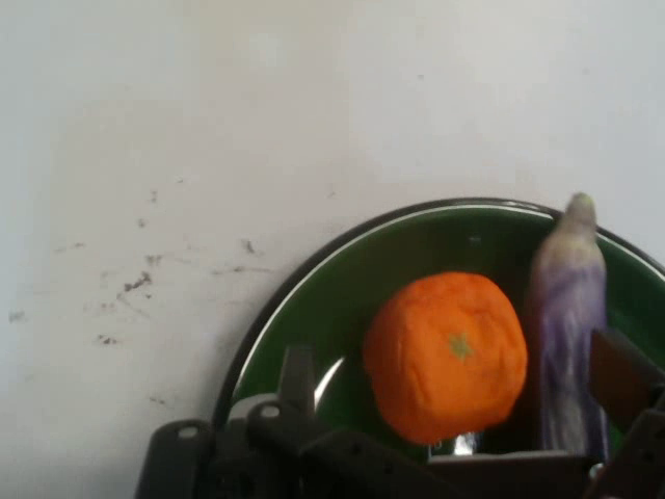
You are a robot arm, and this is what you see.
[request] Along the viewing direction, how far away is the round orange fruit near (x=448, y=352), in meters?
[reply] 0.226
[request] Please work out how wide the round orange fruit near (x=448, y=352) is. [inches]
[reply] 2.4
